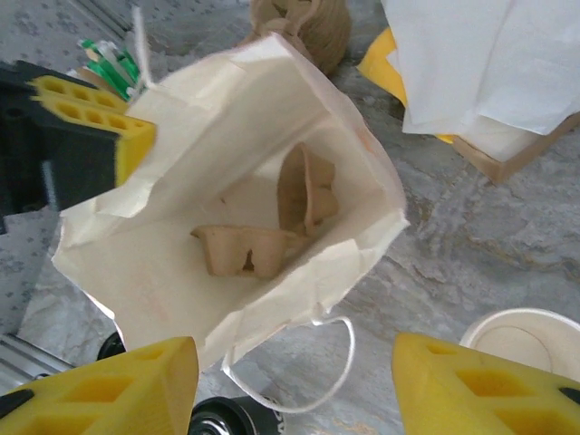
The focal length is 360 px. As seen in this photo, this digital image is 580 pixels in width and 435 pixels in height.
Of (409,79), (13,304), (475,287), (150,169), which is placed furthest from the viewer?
(13,304)

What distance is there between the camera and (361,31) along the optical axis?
550 mm

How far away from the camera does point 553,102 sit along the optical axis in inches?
13.96

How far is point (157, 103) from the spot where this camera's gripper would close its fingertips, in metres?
0.167

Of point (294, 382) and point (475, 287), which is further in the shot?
point (294, 382)

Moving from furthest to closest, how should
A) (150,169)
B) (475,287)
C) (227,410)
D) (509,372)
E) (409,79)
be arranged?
(409,79), (475,287), (227,410), (150,169), (509,372)

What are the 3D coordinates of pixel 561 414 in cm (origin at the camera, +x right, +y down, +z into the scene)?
(4.3, 3.1, 5.6)

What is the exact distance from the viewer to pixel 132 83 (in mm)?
466

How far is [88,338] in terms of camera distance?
0.619 m

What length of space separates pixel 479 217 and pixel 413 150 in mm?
120

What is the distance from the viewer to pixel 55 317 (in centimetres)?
66.7

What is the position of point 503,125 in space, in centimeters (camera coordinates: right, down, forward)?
(23.8, -10.4, 39.4)

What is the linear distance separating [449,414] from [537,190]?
1.383 ft

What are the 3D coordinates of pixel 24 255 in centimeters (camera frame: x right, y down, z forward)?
(-56.2, 7.8, 73.6)

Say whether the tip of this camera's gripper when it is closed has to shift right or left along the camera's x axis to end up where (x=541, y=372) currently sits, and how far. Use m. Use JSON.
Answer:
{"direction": "right", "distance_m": 0.048}

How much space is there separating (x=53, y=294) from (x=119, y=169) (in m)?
0.644

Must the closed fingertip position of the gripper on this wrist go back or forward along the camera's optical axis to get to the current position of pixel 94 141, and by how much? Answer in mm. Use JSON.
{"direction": "forward", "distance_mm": 78}

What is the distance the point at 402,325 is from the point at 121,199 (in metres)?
0.336

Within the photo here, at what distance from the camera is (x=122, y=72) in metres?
0.450

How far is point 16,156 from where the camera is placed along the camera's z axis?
158 millimetres

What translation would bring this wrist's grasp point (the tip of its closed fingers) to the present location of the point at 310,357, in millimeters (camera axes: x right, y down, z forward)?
(23, 143, 358)

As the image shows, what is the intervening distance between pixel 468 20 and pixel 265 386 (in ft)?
1.723

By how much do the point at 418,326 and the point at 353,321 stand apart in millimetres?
76

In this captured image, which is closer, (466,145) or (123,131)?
(123,131)

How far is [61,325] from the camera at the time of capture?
2.149ft

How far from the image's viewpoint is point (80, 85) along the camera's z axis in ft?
0.628

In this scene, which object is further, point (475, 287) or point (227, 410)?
point (475, 287)
